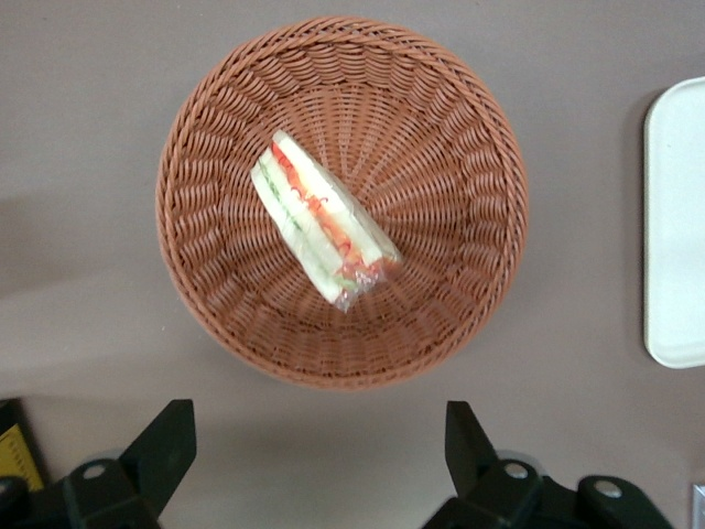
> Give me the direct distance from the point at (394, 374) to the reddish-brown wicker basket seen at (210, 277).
18.0 centimetres
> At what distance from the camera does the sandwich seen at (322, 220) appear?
28.9 centimetres
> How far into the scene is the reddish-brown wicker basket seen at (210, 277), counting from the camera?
37.0 centimetres
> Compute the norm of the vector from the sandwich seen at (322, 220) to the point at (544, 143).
22.0 centimetres
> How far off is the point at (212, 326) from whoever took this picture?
36.2 centimetres
